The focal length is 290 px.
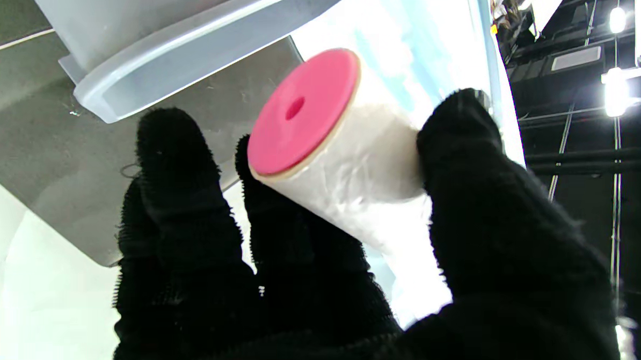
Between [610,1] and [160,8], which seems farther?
[610,1]

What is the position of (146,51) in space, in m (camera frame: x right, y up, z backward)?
(-0.065, 0.048, -0.109)

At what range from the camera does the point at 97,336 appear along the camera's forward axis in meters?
0.267

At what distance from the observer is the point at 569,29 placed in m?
4.207

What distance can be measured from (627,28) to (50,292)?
577.8 cm

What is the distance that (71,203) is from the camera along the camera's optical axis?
0.861 ft

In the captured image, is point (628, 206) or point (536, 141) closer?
point (628, 206)

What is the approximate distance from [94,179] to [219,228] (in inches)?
10.41

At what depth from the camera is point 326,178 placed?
8.2 centimetres

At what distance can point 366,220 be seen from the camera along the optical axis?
95 millimetres

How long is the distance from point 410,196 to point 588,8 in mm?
6271

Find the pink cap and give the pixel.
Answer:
(303, 111)

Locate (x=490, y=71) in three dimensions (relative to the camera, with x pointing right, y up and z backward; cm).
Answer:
(51.5, 32.9, -88.8)

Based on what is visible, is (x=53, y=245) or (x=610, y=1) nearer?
(x=53, y=245)

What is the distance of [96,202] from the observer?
0.275 meters

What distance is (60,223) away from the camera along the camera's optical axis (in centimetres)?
25.6

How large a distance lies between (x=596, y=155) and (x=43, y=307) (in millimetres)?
3963

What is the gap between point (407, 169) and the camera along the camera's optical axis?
0.089 meters
